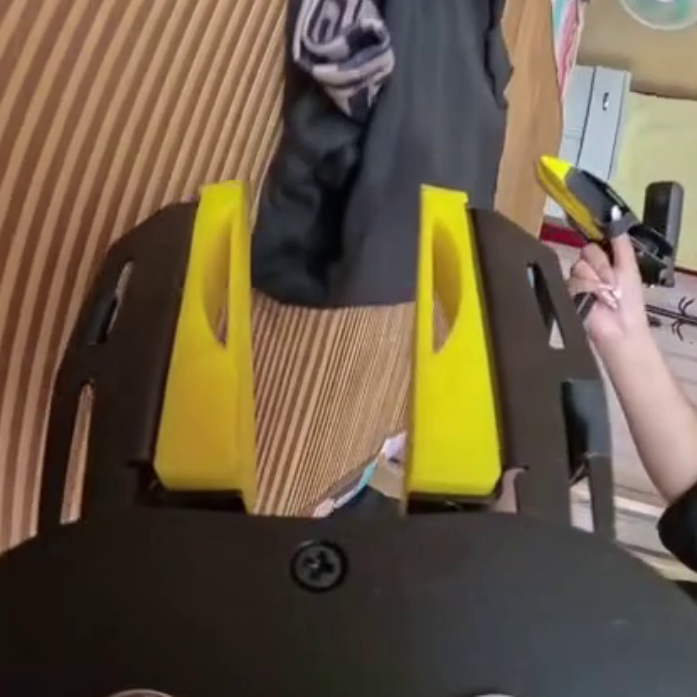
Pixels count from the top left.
Question: Depth reading at the spot at <633, 34>? (in centimeters)
Answer: Around 167.0 cm.

Question: For the spot at <327, 388> and the spot at <305, 167>, whose distance to the camera is larger?
Answer: The spot at <327, 388>.

Question: Which is the more faraway one, the spot at <287, 330> or the spot at <667, 302>?
Answer: The spot at <667, 302> is farther.

Question: depth of the spot at <164, 127>
(in centimeters)
Answer: I'd estimate 14.1 cm.

Question: Give me the range from the camera to the spot at <5, 472>. (in centimeters)
Answer: I'd say 14.1 cm.

Question: Now find how far the spot at <327, 388> is from the spot at <633, 34>. (in centimeters)
Answer: Best guess: 240.2 cm.

